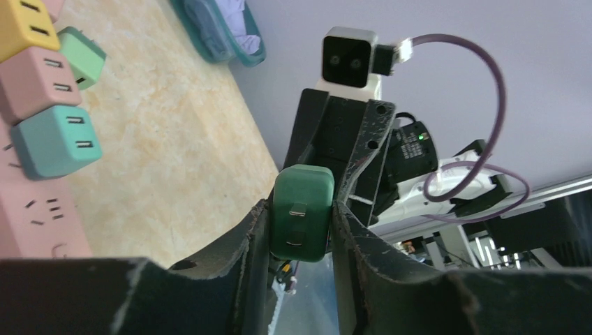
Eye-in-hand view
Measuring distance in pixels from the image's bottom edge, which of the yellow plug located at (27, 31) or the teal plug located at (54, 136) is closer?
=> the teal plug
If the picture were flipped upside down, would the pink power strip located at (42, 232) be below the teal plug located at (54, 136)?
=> no
